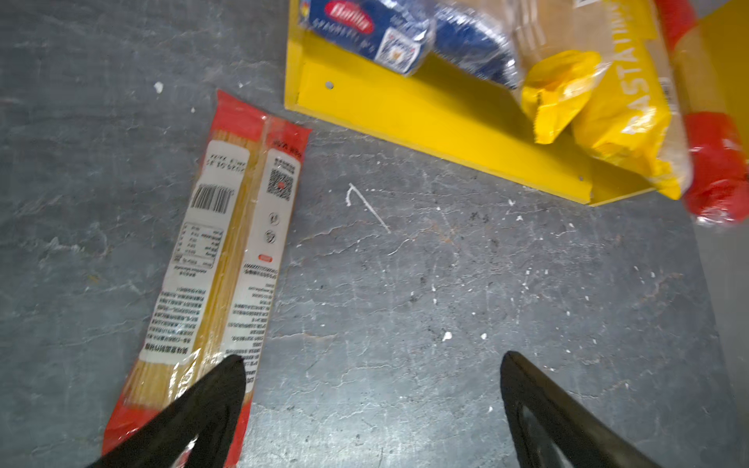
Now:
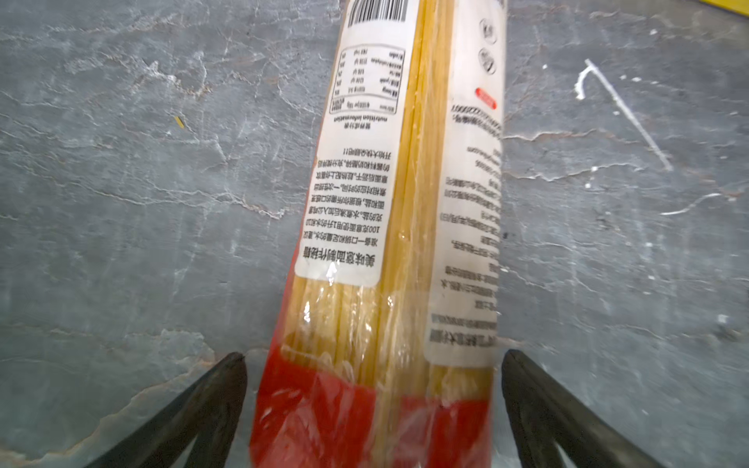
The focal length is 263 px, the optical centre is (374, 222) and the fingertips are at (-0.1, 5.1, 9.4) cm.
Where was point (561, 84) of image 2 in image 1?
[339, 199]
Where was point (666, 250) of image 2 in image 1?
[390, 271]
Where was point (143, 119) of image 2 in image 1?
[60, 284]
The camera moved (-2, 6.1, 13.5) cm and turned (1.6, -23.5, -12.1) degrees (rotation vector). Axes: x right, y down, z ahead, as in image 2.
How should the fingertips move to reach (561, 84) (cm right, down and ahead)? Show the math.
In image 1: (339, 199)
Lens distortion: small
Corrected for the turn = (339, 199) rotated by (-1.6, 23.5, 12.1) degrees = (453, 210)
Shift in y = 210 − 84 = 126 px
Pixels from centre = 210 − 222 = -12 px
Depth = (focal length × move down − pixels from centre × move ahead) / shift = (263 × 6.1 − (-12) × 13.5) / 126 = (1604.3 − (-162)) / 126 = 1766.3 / 126 = 14.0 cm
Right of the camera ≈ 10.0 cm
Down from the camera ≈ -6.9 cm
Offset = (right, down, depth) − fingertips = (10.0, -6.9, 14.0) − (-0.1, 5.1, 9.4) = (10.1, -12.0, 4.6) cm
Between the fingers? no
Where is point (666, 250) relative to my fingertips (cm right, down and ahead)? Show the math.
In image 1: (390, 271)
Lens distortion: small
Corrected for the turn = (390, 271) rotated by (-1.6, 23.5, 12.1) degrees = (494, 299)
Shift in x = 494 − 666 = -172 px
Pixels from centre = 494 − 374 = 120 px
Depth = (focal length × move right − pixels from centre × move ahead) / shift = (263 × (-2) − 120 × 13.5) / (-172) = (-526 − 1620) / (-172) = -2146 / (-172) = 12.5 cm
Right of the camera = (x − centre x) × depth / focal length = (666 − 374) × 12.5 / 263 = 13.9 cm
Down from the camera = (y − centre y) × depth / focal length = (250 − 222) × 12.5 / 263 = 1.3 cm
Offset = (right, down, depth) − fingertips = (13.9, 1.3, 12.5) − (-0.1, 5.1, 9.4) = (14.0, -3.8, 3.1) cm
Between the fingers? no
